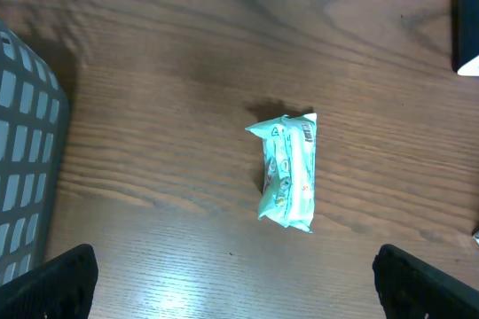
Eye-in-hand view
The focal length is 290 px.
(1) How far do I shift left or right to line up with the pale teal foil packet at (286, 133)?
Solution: I need to move sideways to line up with the pale teal foil packet at (286, 133), and the move is 53 mm to the right.
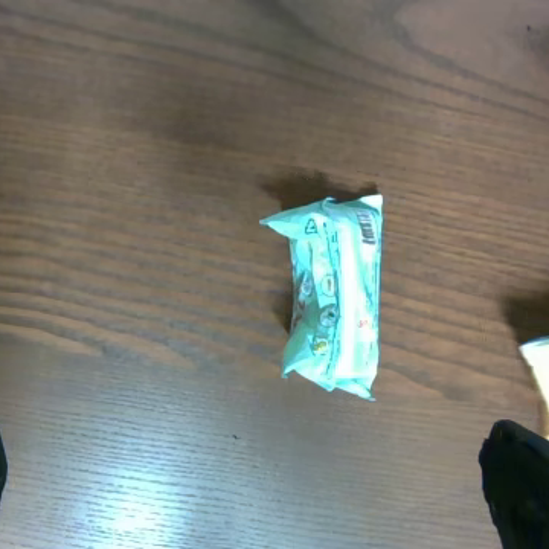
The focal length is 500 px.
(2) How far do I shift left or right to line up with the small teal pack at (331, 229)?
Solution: I need to move sideways to line up with the small teal pack at (331, 229), and the move is 53 mm to the right.
